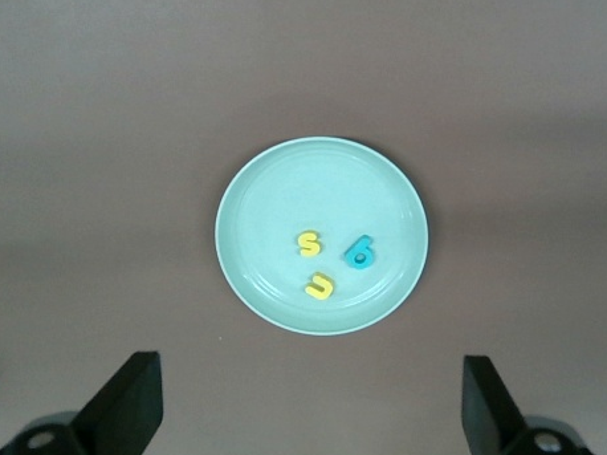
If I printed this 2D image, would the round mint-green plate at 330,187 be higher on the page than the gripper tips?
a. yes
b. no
a
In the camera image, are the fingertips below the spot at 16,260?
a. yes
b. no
a
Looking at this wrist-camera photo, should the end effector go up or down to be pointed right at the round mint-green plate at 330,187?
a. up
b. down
a
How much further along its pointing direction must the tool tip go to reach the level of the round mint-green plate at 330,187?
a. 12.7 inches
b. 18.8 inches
a
